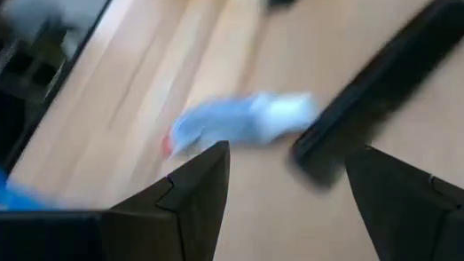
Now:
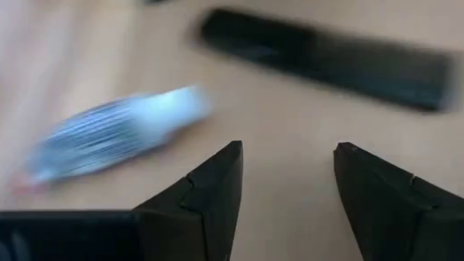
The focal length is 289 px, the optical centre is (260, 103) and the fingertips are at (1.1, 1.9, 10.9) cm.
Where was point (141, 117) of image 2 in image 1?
[266, 114]
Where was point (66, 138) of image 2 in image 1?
[204, 120]
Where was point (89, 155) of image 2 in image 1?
[217, 136]
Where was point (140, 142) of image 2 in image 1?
[261, 134]
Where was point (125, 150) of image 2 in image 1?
[247, 138]
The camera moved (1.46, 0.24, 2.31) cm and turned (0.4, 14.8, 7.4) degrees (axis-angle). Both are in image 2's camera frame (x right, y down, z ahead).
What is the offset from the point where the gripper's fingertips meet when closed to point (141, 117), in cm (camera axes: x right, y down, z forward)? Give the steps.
Match in image 1: (266, 114)
Lens distortion: small
Without the rotation = (266, 114) rotated by (-0.4, -14.8, -7.4) degrees = (192, 120)
Disparity in x = 192 - 141 = 51 px
Pixels from centre = 192 - 260 = -68 px
Depth = (focal length * move right - pixels from centre * move ahead) / disparity = (289 * 1.46 - (-68) * 2.31) / 51 = (421.94 - (-157.08)) / 51 = 579.02 / 51 = 11.4 cm
Right of the camera = (x - centre x) * depth / focal length = (141 - 260) * 11.4 / 289 = -4.7 cm
Down from the camera = (y - centre y) * depth / focal length = (117 - 103) * 11.4 / 289 = 0.6 cm
From the fingertips = (right, down, depth) - fingertips = (-4.7, 0.6, 11.4) - (1.1, 1.9, 10.9) = (-5.8, -1.3, 0.5) cm
Between the fingers? no
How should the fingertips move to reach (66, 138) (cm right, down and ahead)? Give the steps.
Match in image 1: (204, 120)
Lens distortion: small
Without the rotation = (204, 120) rotated by (-0.4, -14.8, -7.4) degrees = (124, 136)
Disparity in x = 124 - 66 = 58 px
Pixels from centre = 124 - 260 = -136 px
Depth = (focal length * move right - pixels from centre * move ahead) / disparity = (289 * 1.46 - (-136) * 2.31) / 58 = (421.94 - (-314.16)) / 58 = 736.1 / 58 = 12.7 cm
Right of the camera = (x - centre x) * depth / focal length = (66 - 260) * 12.7 / 289 = -8.5 cm
Down from the camera = (y - centre y) * depth / focal length = (138 - 103) * 12.7 / 289 = 1.5 cm
From the fingertips = (right, down, depth) - fingertips = (-8.5, 1.5, 12.7) - (1.1, 1.9, 10.9) = (-9.6, -0.4, 1.8) cm
Between the fingers? no
